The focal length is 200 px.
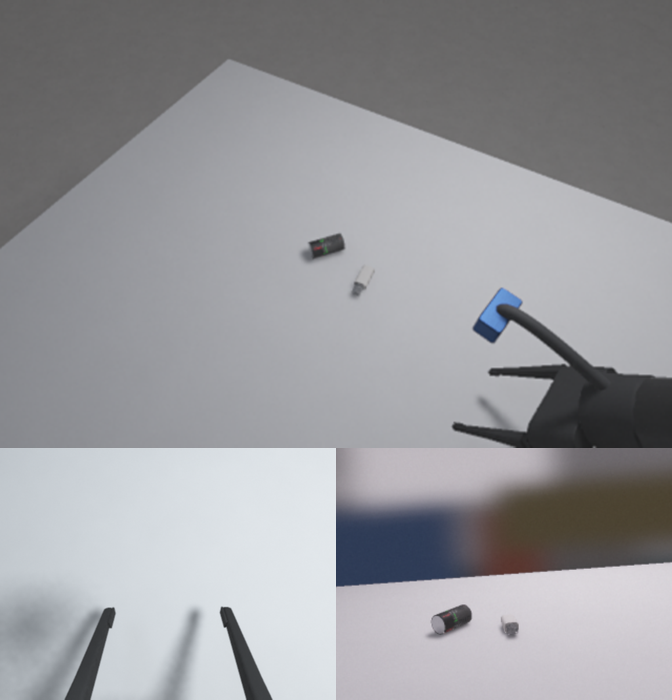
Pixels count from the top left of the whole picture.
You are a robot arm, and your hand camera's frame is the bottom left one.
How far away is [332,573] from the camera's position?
0.19 meters

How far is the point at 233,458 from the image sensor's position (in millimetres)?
207

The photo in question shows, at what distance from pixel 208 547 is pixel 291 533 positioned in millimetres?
83

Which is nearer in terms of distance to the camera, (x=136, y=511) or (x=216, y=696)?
(x=216, y=696)

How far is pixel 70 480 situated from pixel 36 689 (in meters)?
0.21

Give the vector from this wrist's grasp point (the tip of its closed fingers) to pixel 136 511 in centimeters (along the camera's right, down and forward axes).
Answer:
(-3.3, -9.2, 5.4)

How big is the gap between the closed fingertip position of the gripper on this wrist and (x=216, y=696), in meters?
0.10

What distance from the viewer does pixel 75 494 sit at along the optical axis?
210 millimetres

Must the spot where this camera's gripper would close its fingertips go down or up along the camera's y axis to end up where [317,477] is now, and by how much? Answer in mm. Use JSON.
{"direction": "up", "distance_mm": 126}

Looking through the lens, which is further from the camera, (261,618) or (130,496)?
(130,496)

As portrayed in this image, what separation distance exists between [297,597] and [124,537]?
0.18m

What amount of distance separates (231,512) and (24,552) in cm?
21.6

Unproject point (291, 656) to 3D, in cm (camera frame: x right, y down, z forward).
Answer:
(11.3, 7.6, 18.0)

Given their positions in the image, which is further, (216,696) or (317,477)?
(317,477)

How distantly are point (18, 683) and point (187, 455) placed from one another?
0.28m

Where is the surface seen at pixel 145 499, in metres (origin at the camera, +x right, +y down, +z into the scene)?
(-0.024, -0.078, 0.206)

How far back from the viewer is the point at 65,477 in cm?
21.3

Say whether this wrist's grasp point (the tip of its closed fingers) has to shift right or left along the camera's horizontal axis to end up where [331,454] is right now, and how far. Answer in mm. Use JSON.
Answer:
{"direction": "right", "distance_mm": 169}

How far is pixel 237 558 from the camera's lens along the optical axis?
0.19m

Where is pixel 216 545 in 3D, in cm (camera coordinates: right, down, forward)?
(4.8, -2.8, 19.6)

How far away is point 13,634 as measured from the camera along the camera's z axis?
19.4 cm

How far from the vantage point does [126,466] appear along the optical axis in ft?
0.69

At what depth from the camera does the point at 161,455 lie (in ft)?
0.69

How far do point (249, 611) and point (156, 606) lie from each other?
8.8 cm

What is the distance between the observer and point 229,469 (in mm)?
206
